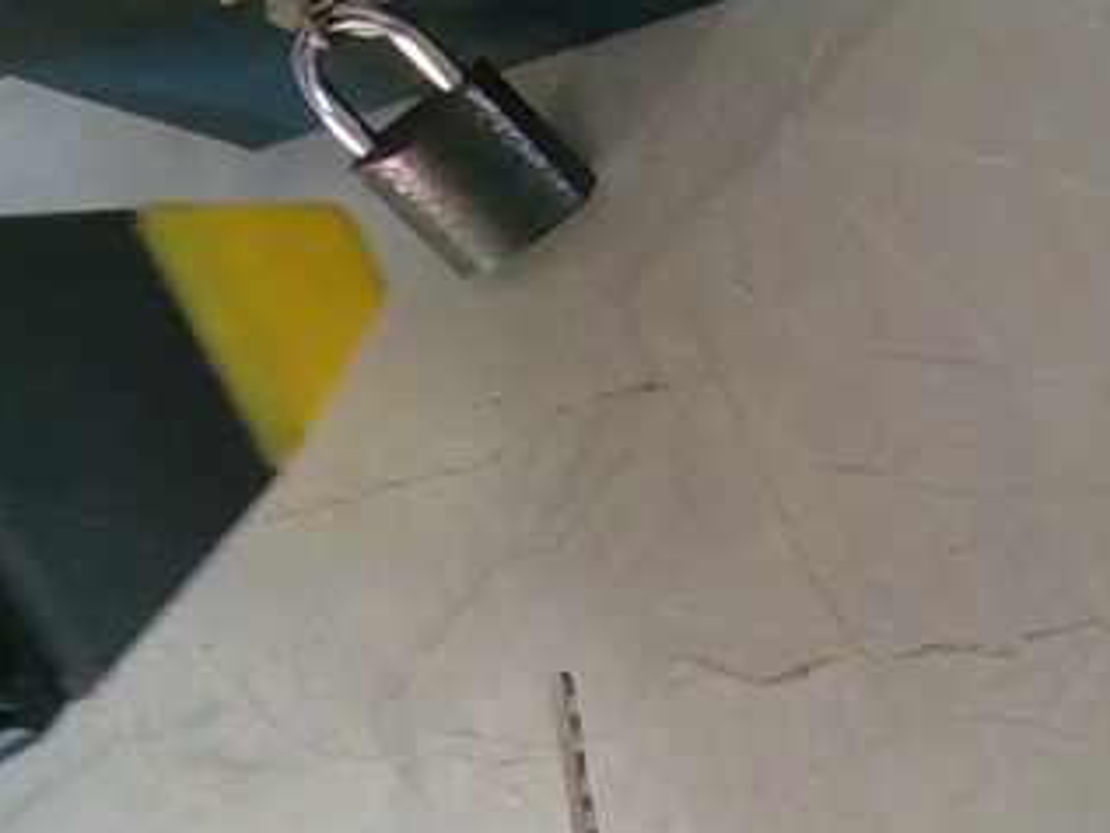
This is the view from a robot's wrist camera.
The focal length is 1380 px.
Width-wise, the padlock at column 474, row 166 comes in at 28 mm.
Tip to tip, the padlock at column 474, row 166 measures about 48 mm.
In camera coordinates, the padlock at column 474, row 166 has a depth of 223 mm.
